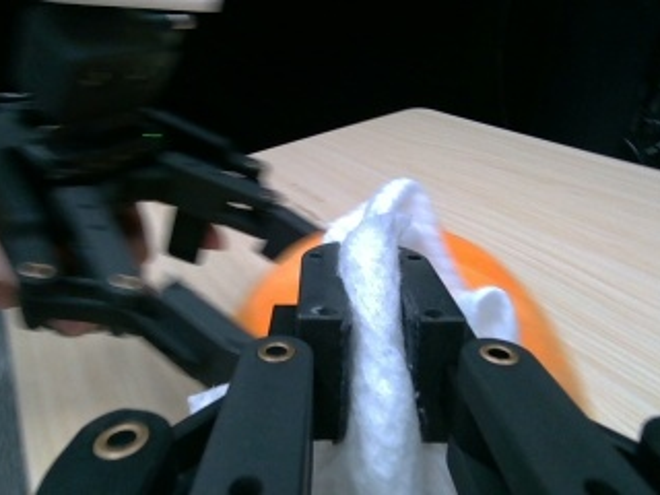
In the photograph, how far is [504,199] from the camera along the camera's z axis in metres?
0.44

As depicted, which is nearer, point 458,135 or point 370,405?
point 370,405

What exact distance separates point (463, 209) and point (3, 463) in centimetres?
113.5

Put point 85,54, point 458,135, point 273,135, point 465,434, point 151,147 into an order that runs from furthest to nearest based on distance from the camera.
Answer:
point 273,135 → point 458,135 → point 151,147 → point 85,54 → point 465,434

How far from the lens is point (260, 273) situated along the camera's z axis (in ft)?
1.16

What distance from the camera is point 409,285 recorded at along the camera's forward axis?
0.09m

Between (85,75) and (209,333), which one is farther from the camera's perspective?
(85,75)

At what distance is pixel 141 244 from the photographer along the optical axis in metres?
0.19

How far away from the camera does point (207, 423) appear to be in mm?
66

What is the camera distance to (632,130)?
149.6 centimetres

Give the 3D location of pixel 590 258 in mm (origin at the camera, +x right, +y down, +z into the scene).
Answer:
(202, 9, 353)

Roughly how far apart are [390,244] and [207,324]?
0.06m

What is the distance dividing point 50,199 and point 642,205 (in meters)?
0.47

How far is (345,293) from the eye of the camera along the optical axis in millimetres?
86

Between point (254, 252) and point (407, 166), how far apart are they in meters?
0.23

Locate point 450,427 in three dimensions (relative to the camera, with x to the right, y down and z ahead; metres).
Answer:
(0.020, 0.030, 0.075)

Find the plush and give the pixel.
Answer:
[485, 279]

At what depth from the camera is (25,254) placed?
122mm

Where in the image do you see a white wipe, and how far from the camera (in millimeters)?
(384, 349), 82 millimeters
